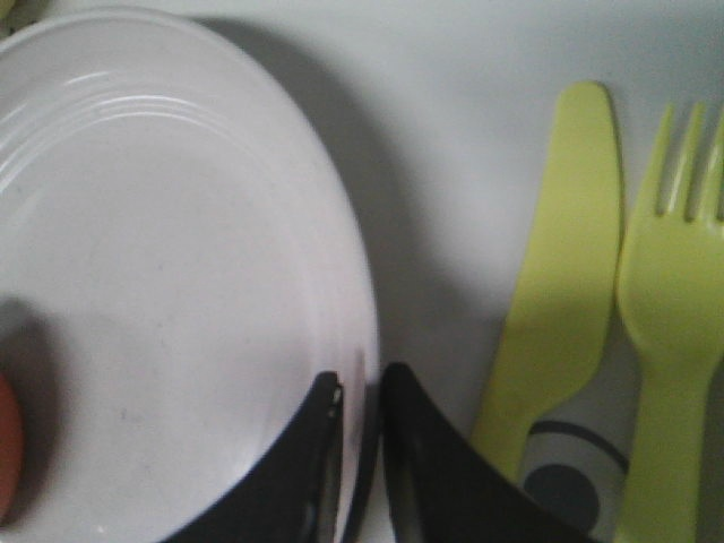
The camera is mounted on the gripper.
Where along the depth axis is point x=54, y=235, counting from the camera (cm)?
18.0 centimetres

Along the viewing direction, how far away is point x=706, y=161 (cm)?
12.5 centimetres

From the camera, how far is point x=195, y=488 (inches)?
6.0 inches

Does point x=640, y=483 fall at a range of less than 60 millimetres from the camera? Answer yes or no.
no

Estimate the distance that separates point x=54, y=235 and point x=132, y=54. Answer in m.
0.063 metres

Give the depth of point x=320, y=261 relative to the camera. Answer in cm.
14.7 centimetres

